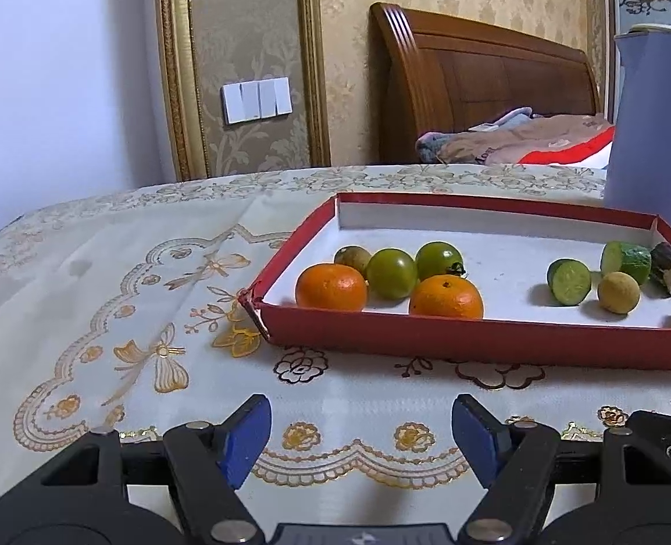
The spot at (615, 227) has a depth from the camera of 0.346 metres.
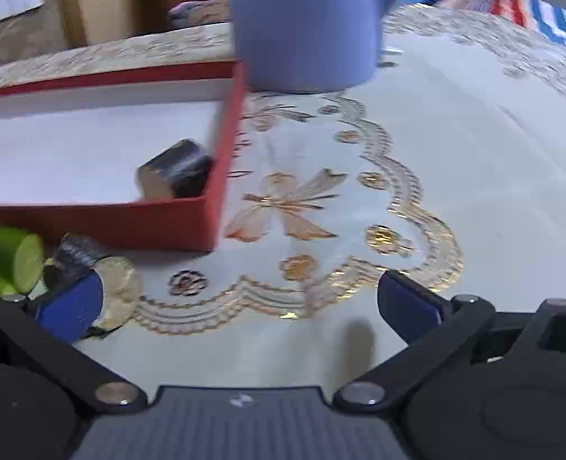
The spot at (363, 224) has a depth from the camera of 0.220 metres.
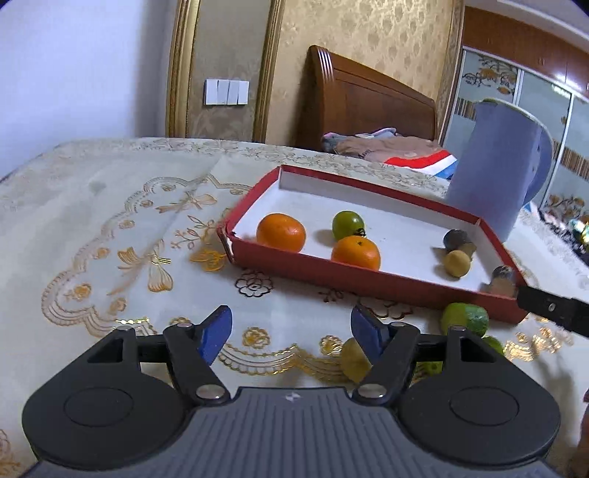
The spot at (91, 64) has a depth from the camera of 0.516 metres.
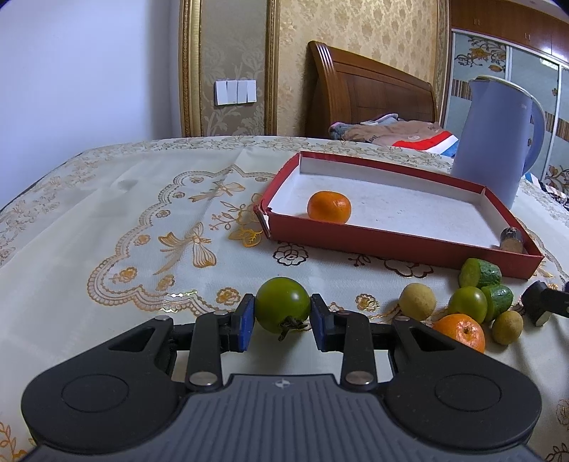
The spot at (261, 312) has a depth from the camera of 0.142 metres.
